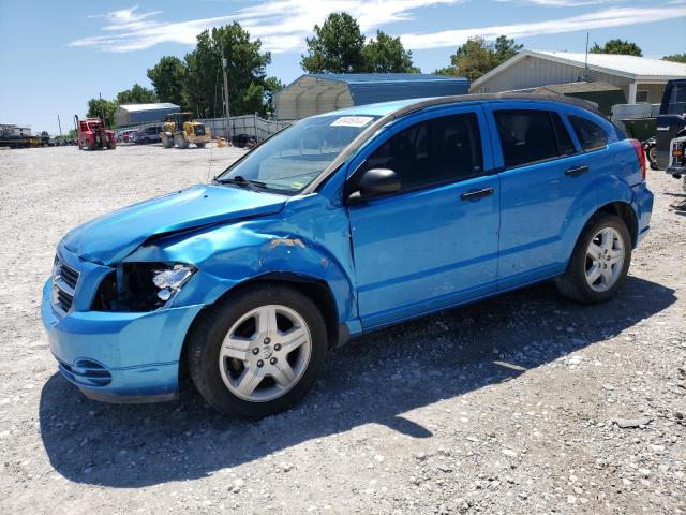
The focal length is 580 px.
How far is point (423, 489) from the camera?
8.92 feet

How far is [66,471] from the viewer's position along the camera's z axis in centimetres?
300

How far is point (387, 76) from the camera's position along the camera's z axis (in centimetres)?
3194

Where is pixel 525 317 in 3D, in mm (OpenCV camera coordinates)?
(1503, 489, 4770)

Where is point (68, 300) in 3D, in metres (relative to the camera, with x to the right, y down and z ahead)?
(-1.57, 0.25, 3.32)

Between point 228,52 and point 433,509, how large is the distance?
70.8 meters

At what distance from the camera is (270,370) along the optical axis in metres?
3.35

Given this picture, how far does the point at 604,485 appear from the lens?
2707mm

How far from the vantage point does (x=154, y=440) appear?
10.7 feet

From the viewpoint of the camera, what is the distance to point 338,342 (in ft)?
12.0

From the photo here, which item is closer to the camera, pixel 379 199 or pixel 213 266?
pixel 213 266

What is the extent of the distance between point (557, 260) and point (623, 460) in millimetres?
1989

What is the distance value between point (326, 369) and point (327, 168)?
54.1 inches

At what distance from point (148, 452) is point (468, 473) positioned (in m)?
1.70

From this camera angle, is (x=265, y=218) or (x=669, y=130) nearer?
(x=265, y=218)

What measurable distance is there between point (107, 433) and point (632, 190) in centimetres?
445

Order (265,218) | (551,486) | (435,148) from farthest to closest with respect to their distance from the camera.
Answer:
1. (435,148)
2. (265,218)
3. (551,486)

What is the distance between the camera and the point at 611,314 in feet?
15.6

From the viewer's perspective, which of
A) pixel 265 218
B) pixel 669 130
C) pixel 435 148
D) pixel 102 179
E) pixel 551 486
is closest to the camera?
pixel 551 486

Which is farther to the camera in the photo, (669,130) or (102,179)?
(102,179)

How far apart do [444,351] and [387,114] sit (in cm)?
173

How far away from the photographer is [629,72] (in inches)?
1113

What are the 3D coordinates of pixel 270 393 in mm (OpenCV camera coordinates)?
(-421, 789, 3377)
